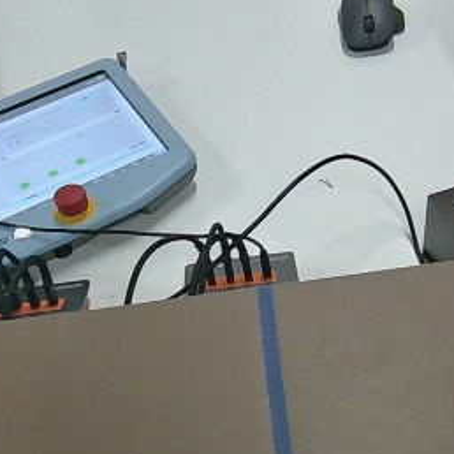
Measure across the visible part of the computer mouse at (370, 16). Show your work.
Physical size ≈ 6.7 cm
Endpoints: (341, 23), (401, 10)
Apparent size = √((401 - 341)² + (23 - 10)²) = 61 px
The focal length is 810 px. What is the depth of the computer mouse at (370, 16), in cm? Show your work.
Depth = focal length × physical size / apparent size = 810 × 6.7 / 61 = 89.0 cm
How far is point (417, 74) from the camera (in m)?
0.852
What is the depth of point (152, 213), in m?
0.750
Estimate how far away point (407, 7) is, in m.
0.936
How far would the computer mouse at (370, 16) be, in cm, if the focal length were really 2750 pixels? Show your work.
Depth = focal length × physical size / apparent size = 2750 × 6.7 / 61 = 302.0 cm
